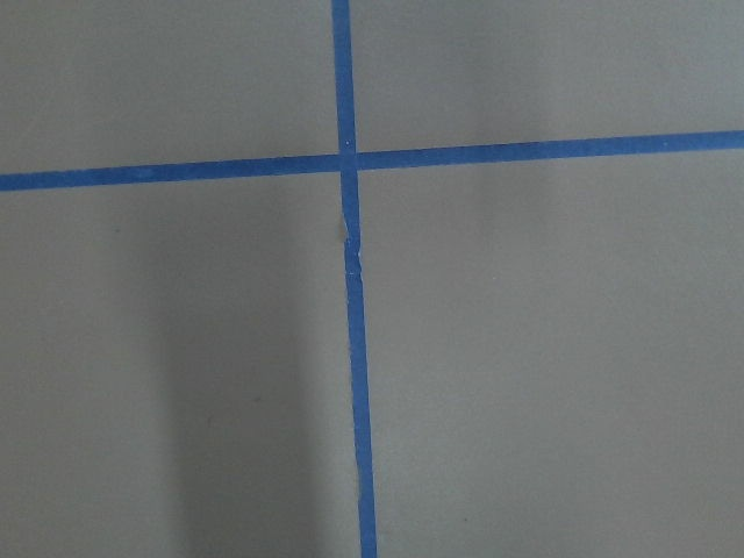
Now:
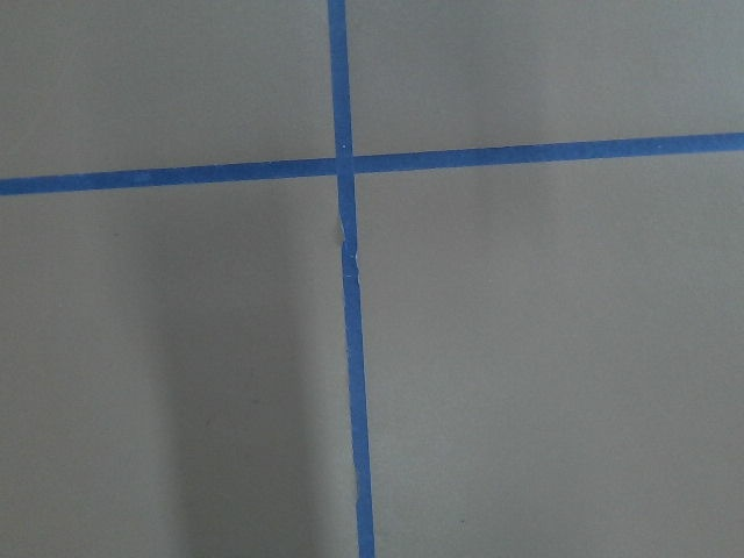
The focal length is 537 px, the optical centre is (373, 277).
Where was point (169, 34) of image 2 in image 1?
[171, 29]
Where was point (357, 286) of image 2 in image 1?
[360, 283]
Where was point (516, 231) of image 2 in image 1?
[520, 229]
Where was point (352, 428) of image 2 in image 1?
[355, 426]
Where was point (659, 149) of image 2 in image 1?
[665, 146]
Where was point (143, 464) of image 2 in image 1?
[144, 461]
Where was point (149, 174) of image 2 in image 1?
[151, 170]
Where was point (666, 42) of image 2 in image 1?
[673, 38]
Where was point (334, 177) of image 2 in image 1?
[337, 173]
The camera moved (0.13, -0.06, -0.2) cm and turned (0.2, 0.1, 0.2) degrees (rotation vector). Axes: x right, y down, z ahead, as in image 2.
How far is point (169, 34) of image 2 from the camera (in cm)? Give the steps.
Match in image 1: (171, 29)
Lens distortion: small
With the camera's turn undone = (171, 29) rotated by (-0.2, -0.1, -0.2) degrees = (169, 32)
Disparity in y = 32 − 34 = -2 px, too small to triangulate
Depth by eye ≈ 31.1 cm
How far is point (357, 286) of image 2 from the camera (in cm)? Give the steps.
Match in image 1: (360, 283)
Lens distortion: small
With the camera's turn undone = (360, 283) rotated by (-0.2, -0.1, -0.2) degrees = (359, 285)
Disparity in x = 359 − 357 = 2 px, too small to triangulate
Depth by eye ≈ 32.1 cm
